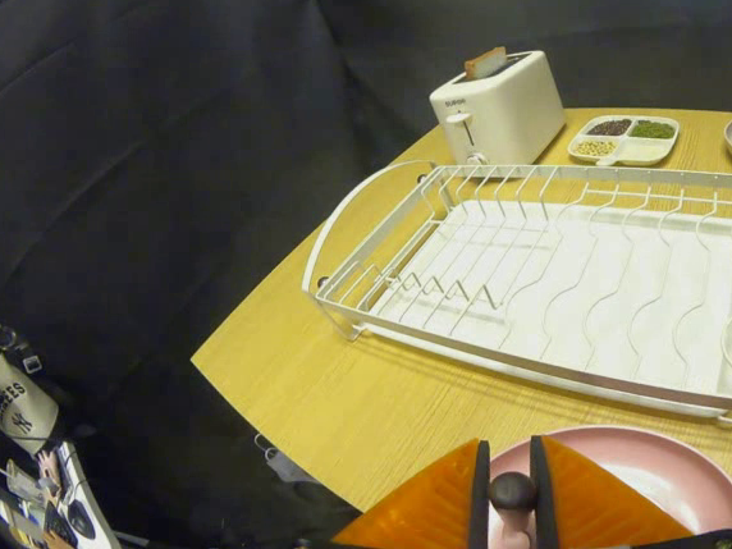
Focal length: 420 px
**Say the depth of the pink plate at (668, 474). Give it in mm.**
174 millimetres

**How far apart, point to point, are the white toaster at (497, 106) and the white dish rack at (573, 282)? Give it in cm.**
29.6 centimetres

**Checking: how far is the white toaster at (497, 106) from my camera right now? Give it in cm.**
48.2 centimetres

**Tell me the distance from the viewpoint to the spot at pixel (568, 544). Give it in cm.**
6.9 centimetres

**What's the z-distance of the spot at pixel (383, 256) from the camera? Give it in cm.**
51.3 centimetres

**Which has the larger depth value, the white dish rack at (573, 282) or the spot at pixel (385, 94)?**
the spot at pixel (385, 94)

